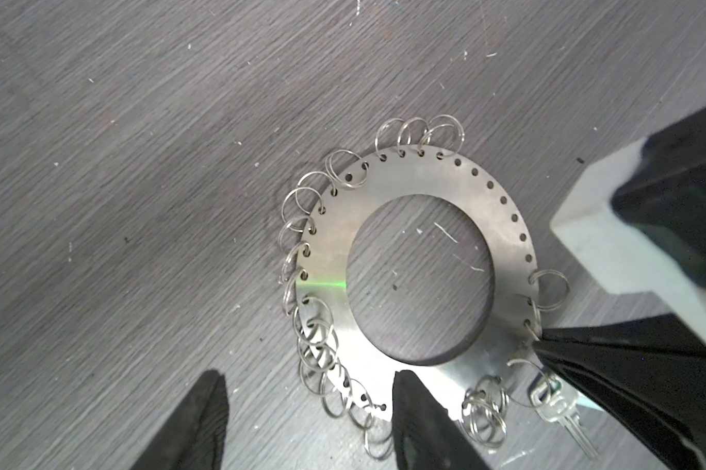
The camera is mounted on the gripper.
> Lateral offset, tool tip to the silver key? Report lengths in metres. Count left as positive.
-0.142
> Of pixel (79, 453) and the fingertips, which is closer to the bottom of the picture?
pixel (79, 453)
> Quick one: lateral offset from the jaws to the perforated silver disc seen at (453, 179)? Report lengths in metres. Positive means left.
-0.089
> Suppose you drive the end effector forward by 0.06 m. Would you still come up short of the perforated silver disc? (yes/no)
yes
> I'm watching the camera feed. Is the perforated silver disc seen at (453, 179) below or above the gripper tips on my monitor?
above
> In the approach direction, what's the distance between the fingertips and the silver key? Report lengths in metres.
0.061
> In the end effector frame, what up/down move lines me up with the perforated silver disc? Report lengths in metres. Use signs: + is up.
0.004
